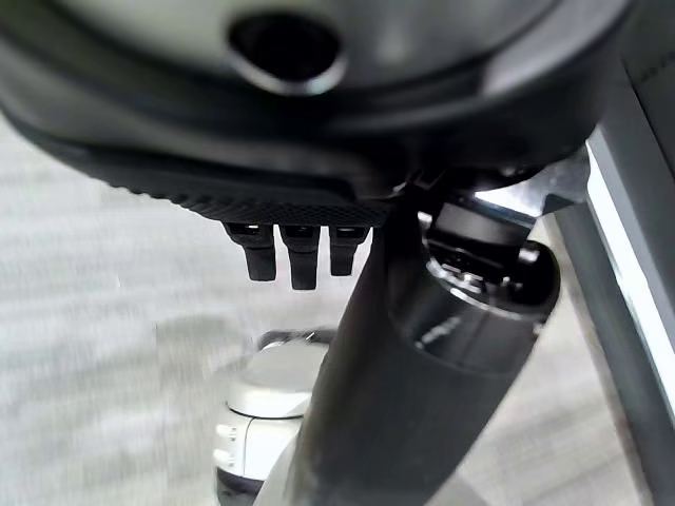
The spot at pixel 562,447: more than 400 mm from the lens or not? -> yes
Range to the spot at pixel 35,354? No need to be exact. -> Looks like 502 mm.
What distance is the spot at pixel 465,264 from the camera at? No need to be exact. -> 75 mm from the camera.
